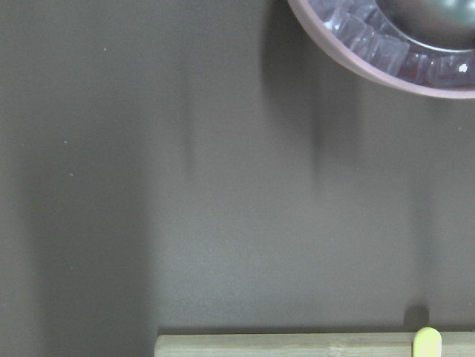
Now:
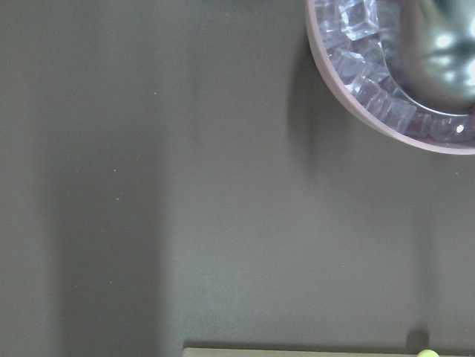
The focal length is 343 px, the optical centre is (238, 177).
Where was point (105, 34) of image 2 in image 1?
out of view
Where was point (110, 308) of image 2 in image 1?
[73, 296]
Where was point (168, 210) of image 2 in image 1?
[130, 186]
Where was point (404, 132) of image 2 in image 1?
[396, 76]
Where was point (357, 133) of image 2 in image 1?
[343, 87]
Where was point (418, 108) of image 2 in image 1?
[411, 46]
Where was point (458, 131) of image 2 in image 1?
[460, 71]
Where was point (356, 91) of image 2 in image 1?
[336, 29]
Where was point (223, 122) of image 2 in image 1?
[186, 80]
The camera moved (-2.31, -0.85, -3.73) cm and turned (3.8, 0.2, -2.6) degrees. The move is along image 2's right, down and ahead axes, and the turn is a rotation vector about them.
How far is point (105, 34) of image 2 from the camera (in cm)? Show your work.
Same point in image 1: out of view, so can't triangulate
Estimated depth: about 28.6 cm
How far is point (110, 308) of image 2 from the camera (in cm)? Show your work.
Same point in image 1: (73, 296)
Lens distortion: small
Corrected for the turn = (73, 296) rotated by (-3.8, -0.2, 2.6) degrees = (61, 314)
Shift in x = 61 - 110 = -49 px
Pixels from centre = 61 - 238 = -177 px
Depth = (focal length * move right - pixels from centre * move ahead) / shift = (343 * (-2.31) - (-177) * (-3.73)) / (-49) = (-792.33 - 660.21) / (-49) = -1452.54 / (-49) = 29.6 cm
